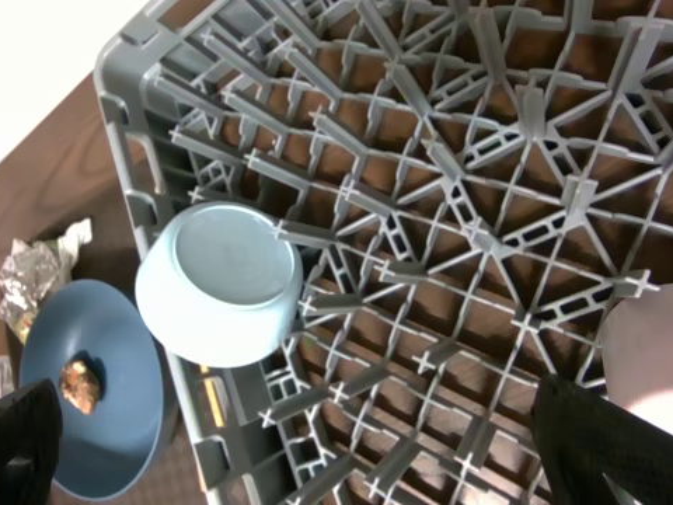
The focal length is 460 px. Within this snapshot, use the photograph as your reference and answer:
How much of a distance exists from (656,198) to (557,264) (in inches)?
2.49

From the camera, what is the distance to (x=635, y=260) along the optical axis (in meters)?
0.279

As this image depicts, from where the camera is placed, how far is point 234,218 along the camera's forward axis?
1.028ft

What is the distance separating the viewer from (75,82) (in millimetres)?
523

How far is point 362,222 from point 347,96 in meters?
0.102

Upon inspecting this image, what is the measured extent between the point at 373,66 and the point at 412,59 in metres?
0.034

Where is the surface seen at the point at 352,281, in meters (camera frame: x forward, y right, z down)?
(0.346, 0.011, 0.022)

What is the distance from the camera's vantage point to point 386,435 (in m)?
0.334

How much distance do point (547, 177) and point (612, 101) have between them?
5.5 centimetres

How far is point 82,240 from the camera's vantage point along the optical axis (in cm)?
49.0

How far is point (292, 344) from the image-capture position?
363mm

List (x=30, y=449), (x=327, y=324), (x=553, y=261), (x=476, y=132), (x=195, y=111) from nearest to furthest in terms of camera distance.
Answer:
1. (x=30, y=449)
2. (x=553, y=261)
3. (x=476, y=132)
4. (x=327, y=324)
5. (x=195, y=111)

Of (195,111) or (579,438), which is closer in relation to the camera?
(579,438)

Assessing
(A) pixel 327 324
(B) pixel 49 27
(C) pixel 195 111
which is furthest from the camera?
(B) pixel 49 27

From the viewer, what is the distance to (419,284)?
333 millimetres

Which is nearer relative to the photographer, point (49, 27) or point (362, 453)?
point (362, 453)

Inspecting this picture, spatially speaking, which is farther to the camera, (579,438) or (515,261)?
(515,261)

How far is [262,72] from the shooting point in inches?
15.07

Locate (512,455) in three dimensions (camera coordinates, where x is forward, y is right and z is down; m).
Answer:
(0.298, 0.111, 0.129)

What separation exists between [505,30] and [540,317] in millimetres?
195

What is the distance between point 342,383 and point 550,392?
18.5 cm

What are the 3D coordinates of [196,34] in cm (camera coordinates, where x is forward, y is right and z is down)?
(38.3, -12.1, -18.9)

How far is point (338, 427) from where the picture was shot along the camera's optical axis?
354mm
